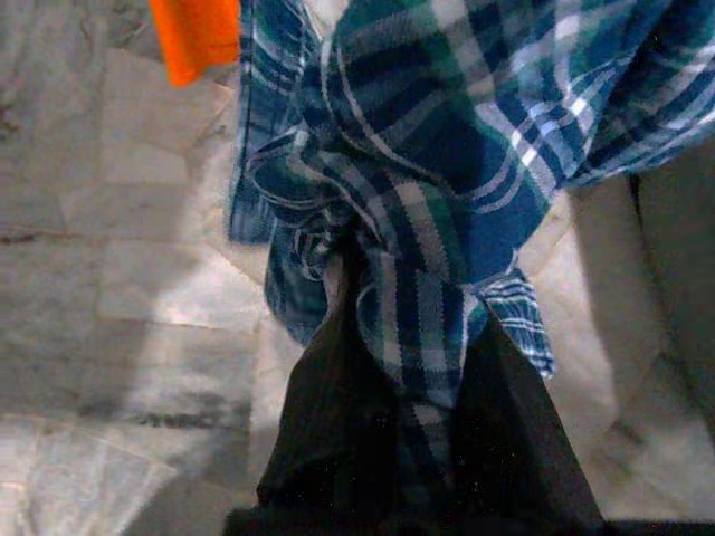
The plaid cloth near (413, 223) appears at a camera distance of 0.059 metres.
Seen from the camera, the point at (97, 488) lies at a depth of 0.634 metres.
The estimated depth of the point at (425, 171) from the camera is 0.061 metres.
